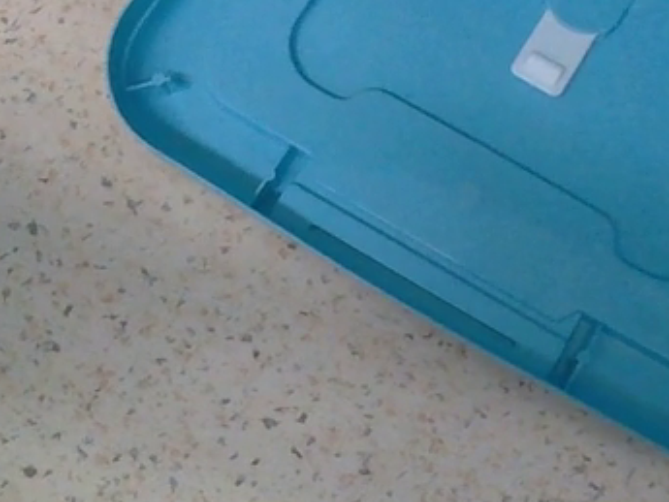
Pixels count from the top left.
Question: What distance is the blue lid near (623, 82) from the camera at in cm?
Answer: 24.0 cm

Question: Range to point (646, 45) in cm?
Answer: 24.3 cm

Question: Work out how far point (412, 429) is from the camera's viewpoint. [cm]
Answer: 22.5 cm

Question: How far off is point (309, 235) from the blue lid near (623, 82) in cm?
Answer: 11.4 cm

